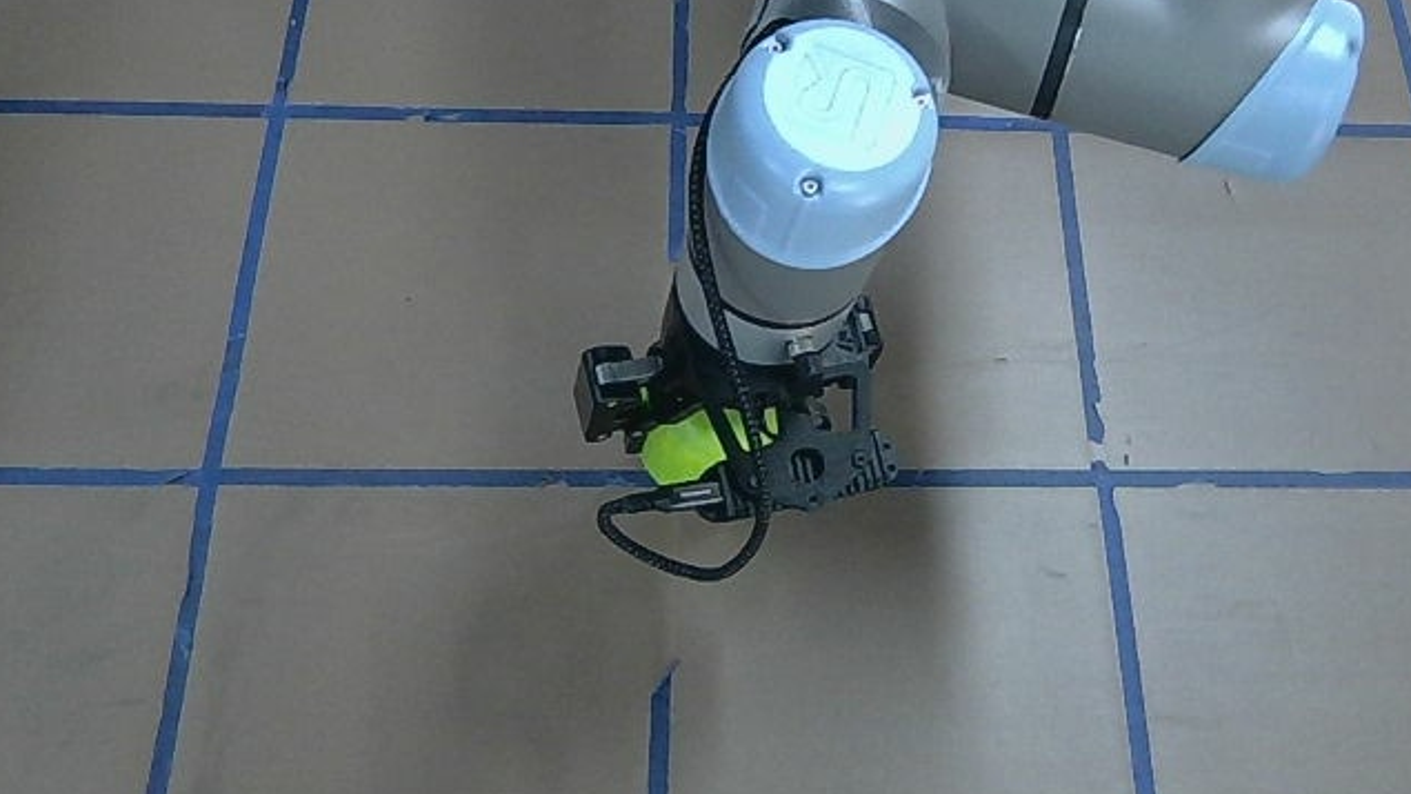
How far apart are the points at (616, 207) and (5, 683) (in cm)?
41.1
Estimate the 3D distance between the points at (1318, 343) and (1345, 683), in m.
0.20
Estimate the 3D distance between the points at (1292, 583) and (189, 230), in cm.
66.2
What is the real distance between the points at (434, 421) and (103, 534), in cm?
18.1
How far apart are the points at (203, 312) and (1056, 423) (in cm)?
49.5
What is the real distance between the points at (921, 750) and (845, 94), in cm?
40.5
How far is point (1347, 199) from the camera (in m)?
0.97
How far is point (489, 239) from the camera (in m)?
0.93
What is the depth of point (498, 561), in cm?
82.7
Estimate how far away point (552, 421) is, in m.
0.86
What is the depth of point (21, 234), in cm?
90.8
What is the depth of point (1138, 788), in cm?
78.1
